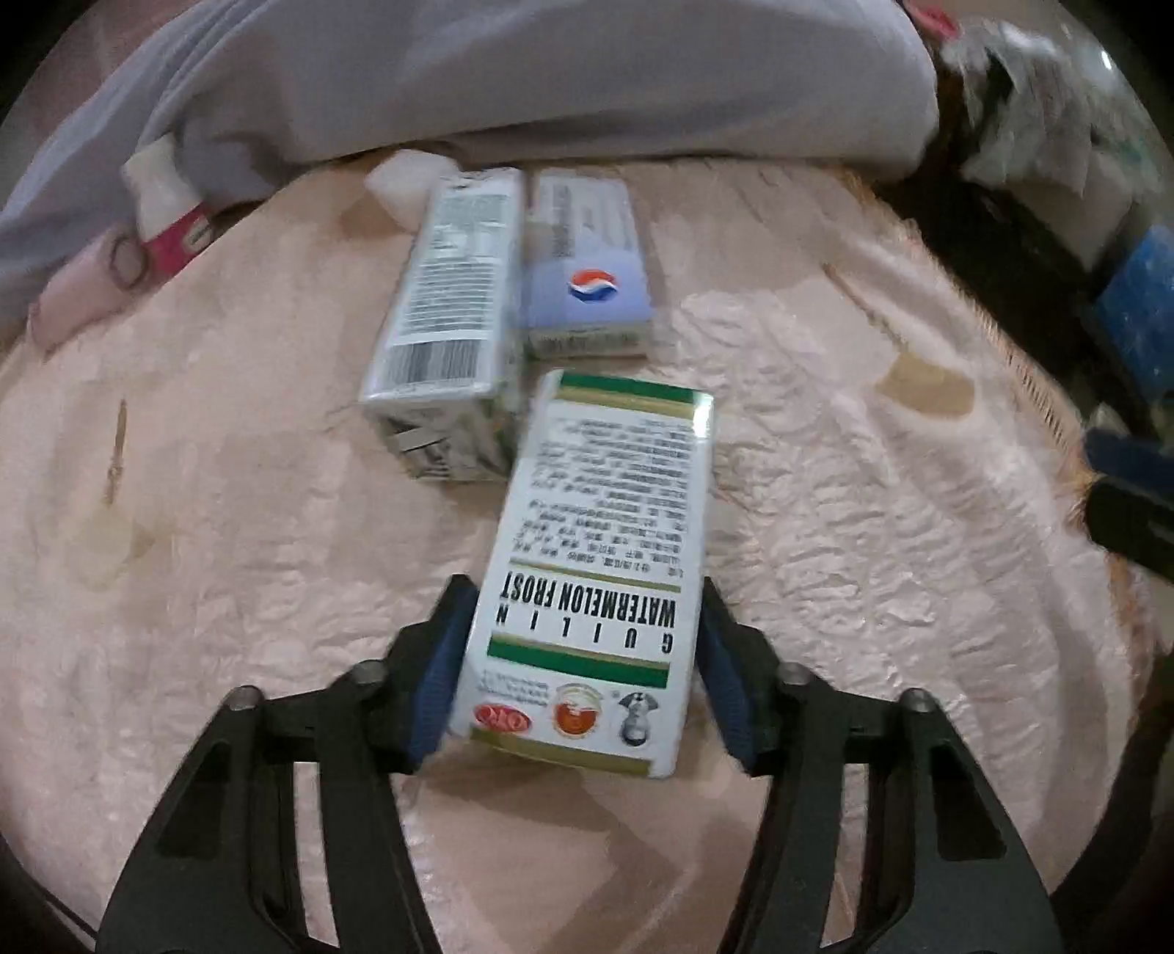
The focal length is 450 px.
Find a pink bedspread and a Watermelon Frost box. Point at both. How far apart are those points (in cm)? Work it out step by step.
Pink bedspread: pixel (880, 551), depth ≈ 12.5 cm
Watermelon Frost box: pixel (602, 557), depth ≈ 9.9 cm
Difference in the image plane ≈ 9.6 cm
Depth difference = 12.5 − 9.9 = 2.6 cm
Total distance = √(difference in the image plane² + depth difference²) = √(9.6² + 2.6²) = 9.9 cm
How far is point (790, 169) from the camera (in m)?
0.21
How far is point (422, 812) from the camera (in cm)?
9.0
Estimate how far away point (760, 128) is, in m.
0.17
